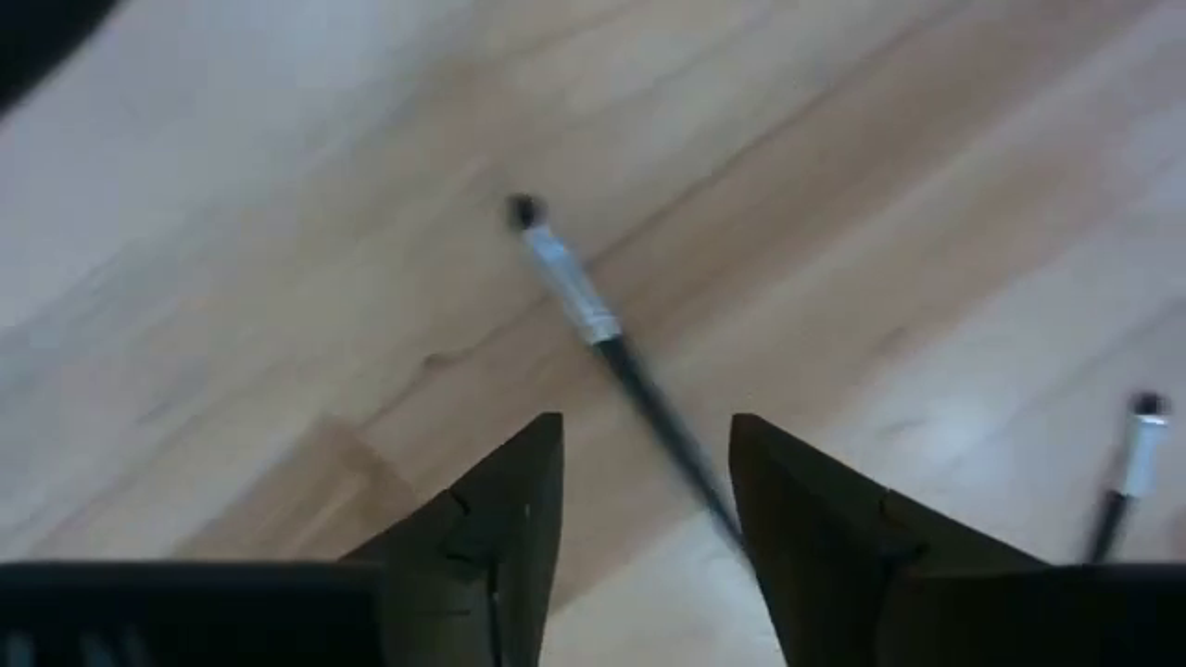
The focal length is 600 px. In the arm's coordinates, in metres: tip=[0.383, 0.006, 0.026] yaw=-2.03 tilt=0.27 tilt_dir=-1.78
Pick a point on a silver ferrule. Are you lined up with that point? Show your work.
Silver ferrule: at (569, 286)
Spot straight below the gripper: (600, 379)
Offset right in the picture ~ -0.007 m
Offset up in the picture ~ 0.023 m
Picture right, in the arm's axes = (cos(yaw), sin(yaw)) = (cos(-2.03), sin(-2.03)) = (-0.443, -0.896)
Picture up, in the arm's axes = (-sin(yaw), cos(yaw)) = (0.896, -0.443)
Move = offset right * picture right + offset up * picture up = -0.007 * (-0.443, -0.896) + 0.023 * (0.896, -0.443) = (0.024, -0.004) m
Target = tip + move = (0.383, 0.006) + (0.024, -0.004) = (0.407, 0.002) m
Length of the move = sqrt(0.024**2 + (-0.004)**2) = 0.024 m
Lined up (within 0.02 m)? 0.024 >= 0.02, so no
